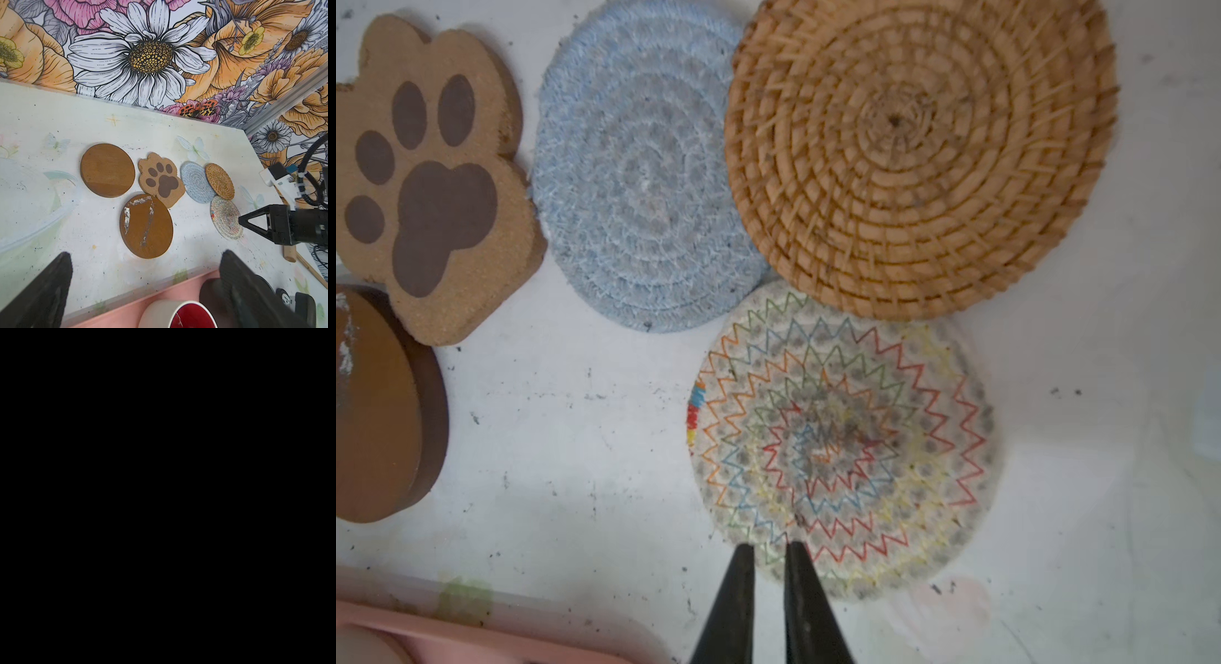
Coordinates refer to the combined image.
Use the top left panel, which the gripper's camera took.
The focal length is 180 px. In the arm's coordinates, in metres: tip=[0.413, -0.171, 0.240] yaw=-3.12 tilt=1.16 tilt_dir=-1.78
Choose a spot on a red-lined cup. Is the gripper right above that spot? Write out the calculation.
Red-lined cup: pixel (186, 317)
Going straight down, the gripper lands at: (71, 291)
Offset right in the picture ≈ 0.166 m
Offset up in the picture ≈ -0.031 m
Picture right, in the arm's axes = (cos(yaw), sin(yaw)) = (cos(-3.12), sin(-3.12)) = (-1.000, -0.022)
Picture up, in the arm's axes = (-sin(yaw), cos(yaw)) = (0.022, -1.000)
Move = offset right × picture right + offset up × picture up = 0.166 × (-1.000, -0.022) + (-0.031) × (0.022, -1.000) = (-0.167, 0.027) m
Goal = tip + move = (0.413, -0.171) + (-0.167, 0.027) = (0.246, -0.144) m
Distance to move = √((-0.167)² + 0.027²) = 0.169 m
Lined up (within 0.02 m)? 0.169 ≥ 0.02, so no
